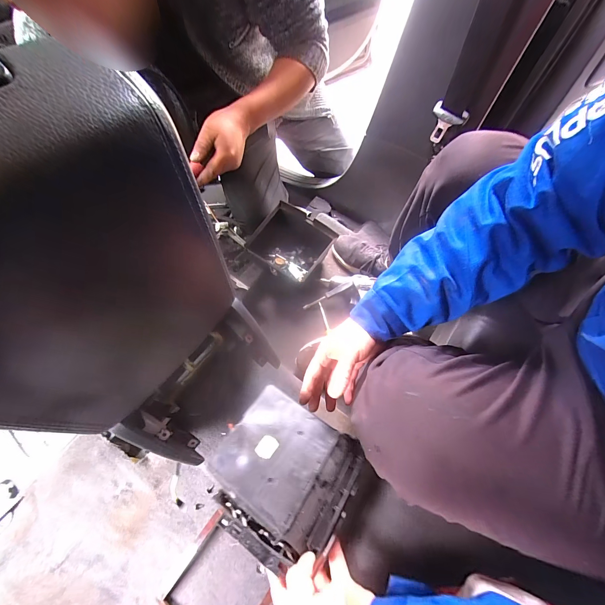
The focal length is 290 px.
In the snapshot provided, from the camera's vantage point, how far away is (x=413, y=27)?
0.46 m

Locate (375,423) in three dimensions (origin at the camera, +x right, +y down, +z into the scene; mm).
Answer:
(71, 119, 285)

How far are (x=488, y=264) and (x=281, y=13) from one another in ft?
1.53

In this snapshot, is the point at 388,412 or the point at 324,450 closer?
the point at 388,412

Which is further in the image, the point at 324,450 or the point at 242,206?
the point at 242,206

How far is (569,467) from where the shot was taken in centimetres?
25.1

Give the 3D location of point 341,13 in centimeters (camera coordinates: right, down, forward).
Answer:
(10.7, -78.0, 78.5)

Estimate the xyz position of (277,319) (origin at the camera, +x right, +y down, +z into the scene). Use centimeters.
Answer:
(-6.7, 4.7, 79.2)

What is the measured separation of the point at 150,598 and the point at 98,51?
967 millimetres

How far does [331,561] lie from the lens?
32.4cm

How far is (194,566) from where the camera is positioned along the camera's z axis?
57.9 centimetres

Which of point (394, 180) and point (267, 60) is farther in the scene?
point (394, 180)

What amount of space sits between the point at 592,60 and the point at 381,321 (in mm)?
758

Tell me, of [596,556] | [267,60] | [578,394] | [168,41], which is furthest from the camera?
[267,60]

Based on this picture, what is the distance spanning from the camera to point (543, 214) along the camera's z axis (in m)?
0.30

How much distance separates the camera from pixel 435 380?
0.29 m

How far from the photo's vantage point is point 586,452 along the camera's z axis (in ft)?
0.84

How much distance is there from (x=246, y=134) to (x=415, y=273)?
0.37 metres

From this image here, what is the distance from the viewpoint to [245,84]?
0.60m

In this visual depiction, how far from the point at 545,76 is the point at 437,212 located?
499 mm

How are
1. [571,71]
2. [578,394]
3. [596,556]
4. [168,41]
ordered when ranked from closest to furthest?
[596,556] → [578,394] → [168,41] → [571,71]

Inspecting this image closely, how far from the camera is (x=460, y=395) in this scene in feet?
0.89

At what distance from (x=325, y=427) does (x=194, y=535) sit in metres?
0.46
